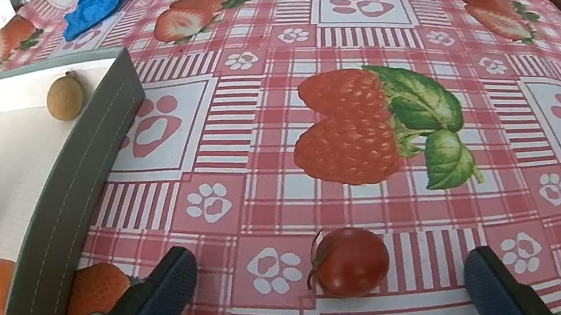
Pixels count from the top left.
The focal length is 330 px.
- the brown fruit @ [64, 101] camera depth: 0.145 meters.
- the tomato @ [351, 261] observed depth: 0.098 meters.
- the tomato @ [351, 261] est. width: 0.024 meters.
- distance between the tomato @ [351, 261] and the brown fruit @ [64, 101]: 0.181 meters.
